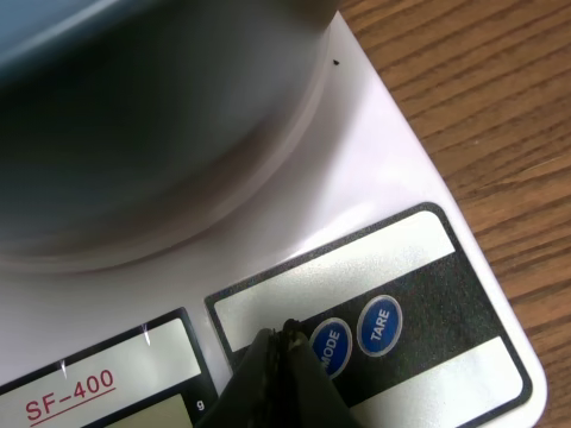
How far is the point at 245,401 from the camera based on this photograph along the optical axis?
2.41 inches

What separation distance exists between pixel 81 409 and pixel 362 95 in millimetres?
115

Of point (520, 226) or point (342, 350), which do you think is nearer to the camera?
point (342, 350)

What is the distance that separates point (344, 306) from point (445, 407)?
0.114 feet

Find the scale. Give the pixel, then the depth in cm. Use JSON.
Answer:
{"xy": [363, 190], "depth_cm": 10.8}

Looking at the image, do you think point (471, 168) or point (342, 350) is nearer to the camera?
point (342, 350)

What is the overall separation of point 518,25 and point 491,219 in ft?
0.272

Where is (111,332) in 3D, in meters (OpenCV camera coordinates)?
(-0.045, 0.031, 0.100)

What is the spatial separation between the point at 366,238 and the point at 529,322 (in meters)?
0.059

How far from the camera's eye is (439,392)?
0.096m

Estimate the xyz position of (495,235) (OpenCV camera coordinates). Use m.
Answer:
(0.068, 0.007, 0.124)

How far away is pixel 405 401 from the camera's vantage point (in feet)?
0.314

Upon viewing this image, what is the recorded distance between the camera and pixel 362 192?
108 millimetres

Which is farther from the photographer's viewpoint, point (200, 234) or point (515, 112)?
point (515, 112)

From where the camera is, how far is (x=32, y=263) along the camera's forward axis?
0.343ft

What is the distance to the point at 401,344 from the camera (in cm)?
9.8

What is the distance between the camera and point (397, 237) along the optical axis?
0.341 feet

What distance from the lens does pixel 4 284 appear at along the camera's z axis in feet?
0.340
